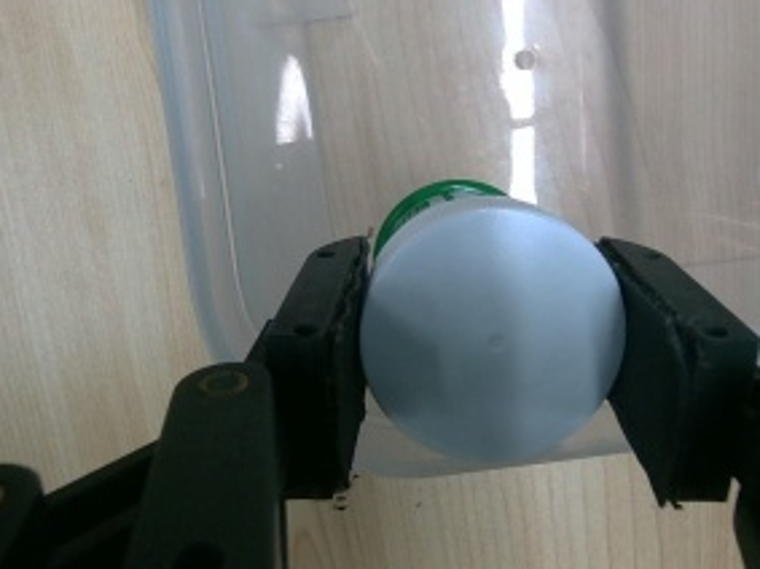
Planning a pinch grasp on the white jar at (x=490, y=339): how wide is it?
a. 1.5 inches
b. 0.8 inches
a
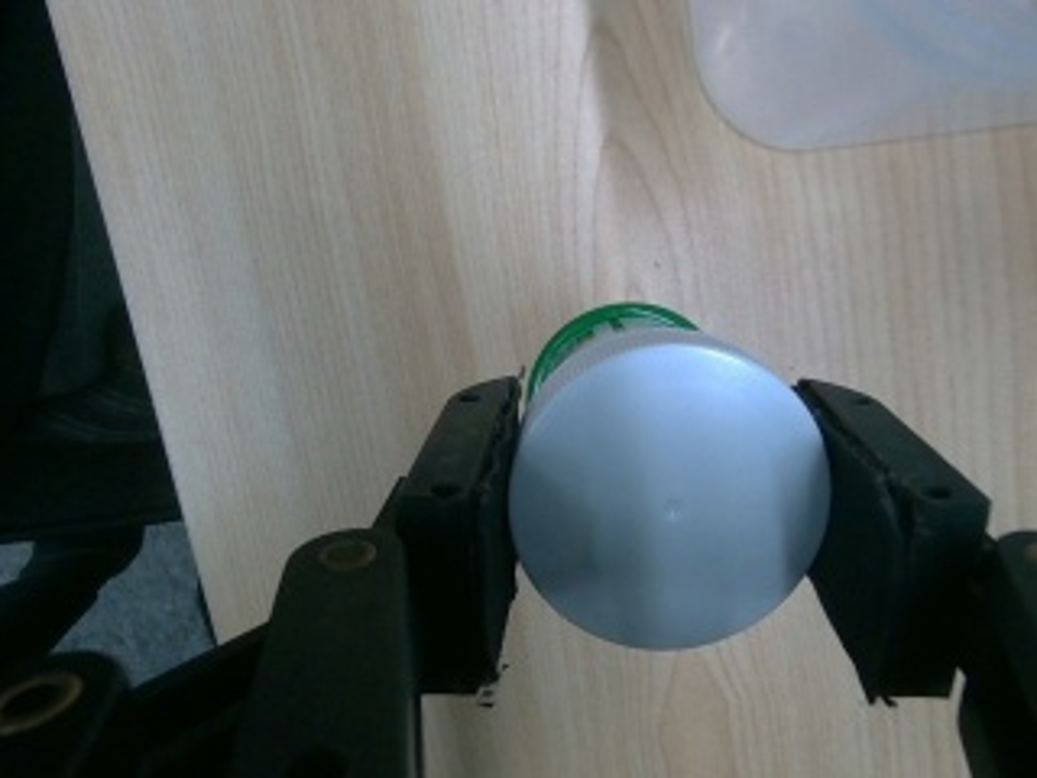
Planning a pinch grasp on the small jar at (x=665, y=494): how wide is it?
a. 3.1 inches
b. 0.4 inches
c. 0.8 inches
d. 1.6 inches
d
